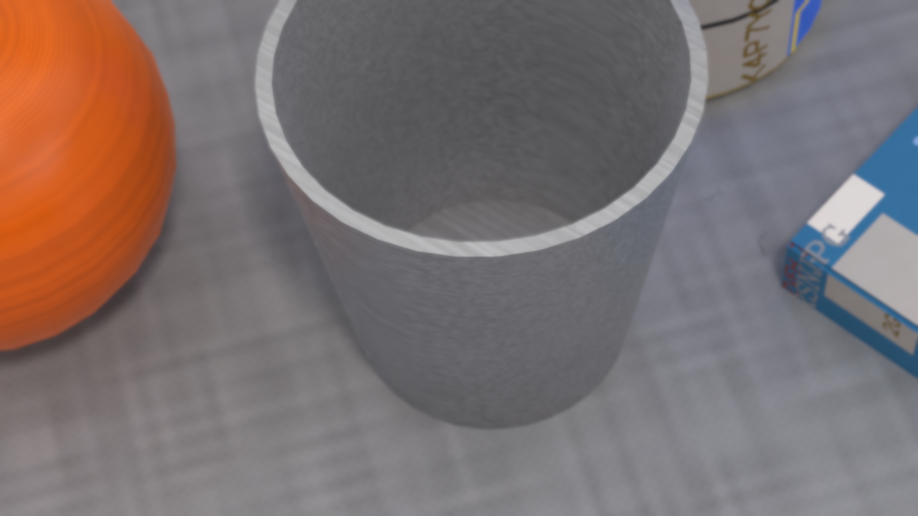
I want to know how far the cup at <485, 168> is from the camera. Report lengths in cm.

47.2

What is the distance between the camera and point <571, 24>, in cm?

43.5

What's the distance to point <379, 213> from the camera position, in cm?

46.4

How far do you reckon point <533, 1> is from the cup at <485, 168>, in cm?

4.9

Distance of point <571, 24> relative to point <379, 213>, in cm?

6.0

Straight-line distance, point <323, 99> to point <139, 188>, in cm?

4.0

